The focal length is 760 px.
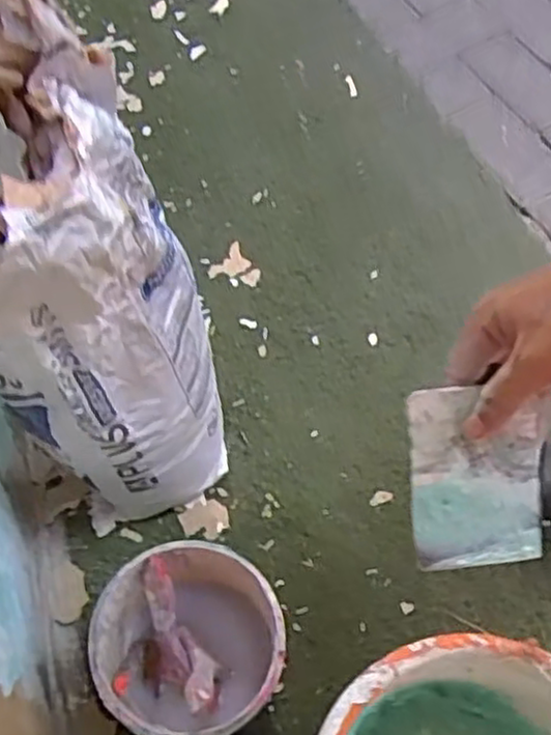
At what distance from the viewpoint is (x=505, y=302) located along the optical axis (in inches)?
16.31

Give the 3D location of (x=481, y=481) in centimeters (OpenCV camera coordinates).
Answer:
(12.0, 6.7, 45.4)

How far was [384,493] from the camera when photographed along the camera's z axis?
2.896 ft

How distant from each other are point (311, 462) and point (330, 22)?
812 millimetres

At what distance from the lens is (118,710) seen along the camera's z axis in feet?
2.073

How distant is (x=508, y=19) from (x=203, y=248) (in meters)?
0.692

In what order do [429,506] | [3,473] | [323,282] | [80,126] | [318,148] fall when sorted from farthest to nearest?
[318,148], [323,282], [3,473], [80,126], [429,506]

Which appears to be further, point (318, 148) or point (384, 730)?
point (318, 148)

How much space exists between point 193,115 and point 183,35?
0.747 feet

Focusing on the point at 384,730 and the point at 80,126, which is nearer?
the point at 80,126

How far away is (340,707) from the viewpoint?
0.531 meters

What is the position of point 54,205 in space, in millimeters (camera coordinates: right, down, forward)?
(-135, -98, 457)

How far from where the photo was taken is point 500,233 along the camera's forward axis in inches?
43.54

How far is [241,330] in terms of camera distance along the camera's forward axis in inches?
40.01

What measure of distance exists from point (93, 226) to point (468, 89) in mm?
957

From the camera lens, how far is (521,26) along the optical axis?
1333 mm

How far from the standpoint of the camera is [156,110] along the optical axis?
127.4cm

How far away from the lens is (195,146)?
1228 mm

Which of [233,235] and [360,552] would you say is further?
[233,235]

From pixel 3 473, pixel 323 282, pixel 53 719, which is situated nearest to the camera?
pixel 53 719

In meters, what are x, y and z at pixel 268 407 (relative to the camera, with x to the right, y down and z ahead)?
(-0.009, 0.051, 0.952)

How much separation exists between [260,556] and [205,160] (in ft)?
2.129

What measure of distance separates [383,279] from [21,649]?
64.5cm
